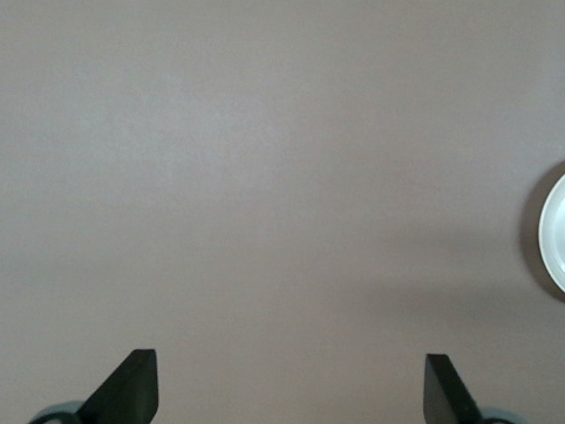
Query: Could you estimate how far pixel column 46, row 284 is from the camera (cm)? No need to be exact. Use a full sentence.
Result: From the viewpoint of this photo, pixel column 46, row 284 is 61 centimetres away.
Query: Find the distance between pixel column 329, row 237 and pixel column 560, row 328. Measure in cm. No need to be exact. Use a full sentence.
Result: The vector from pixel column 329, row 237 to pixel column 560, row 328 has a length of 32 centimetres.
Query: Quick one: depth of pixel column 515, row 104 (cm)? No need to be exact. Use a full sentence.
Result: The depth of pixel column 515, row 104 is 54 centimetres.
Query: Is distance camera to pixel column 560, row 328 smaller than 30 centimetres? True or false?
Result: false
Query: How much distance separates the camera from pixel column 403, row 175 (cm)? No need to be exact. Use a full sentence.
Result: Measured from the camera, pixel column 403, row 175 is 56 centimetres away.
